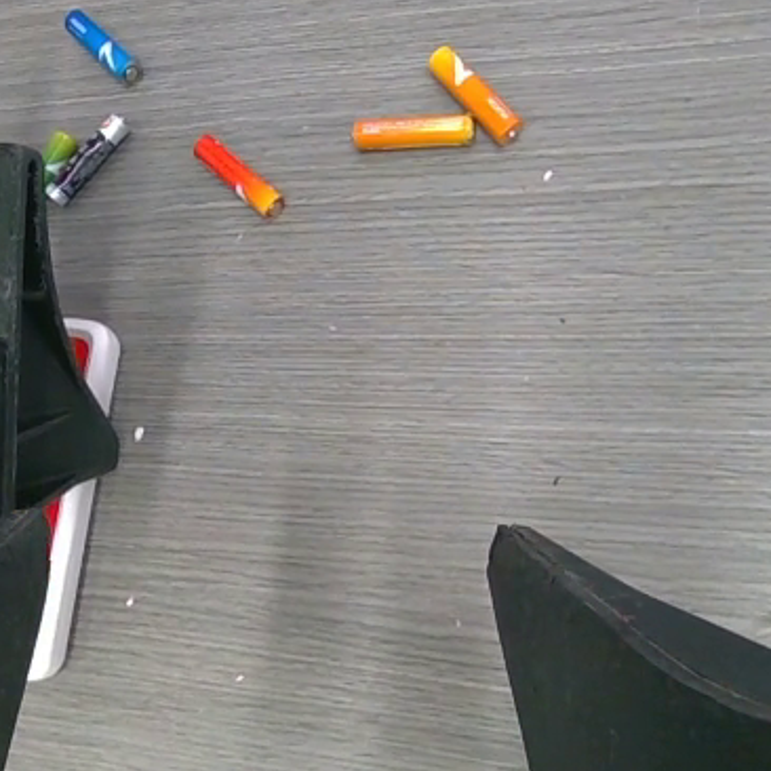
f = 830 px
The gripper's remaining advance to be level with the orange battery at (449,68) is 8 in.
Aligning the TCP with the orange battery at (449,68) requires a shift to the right.
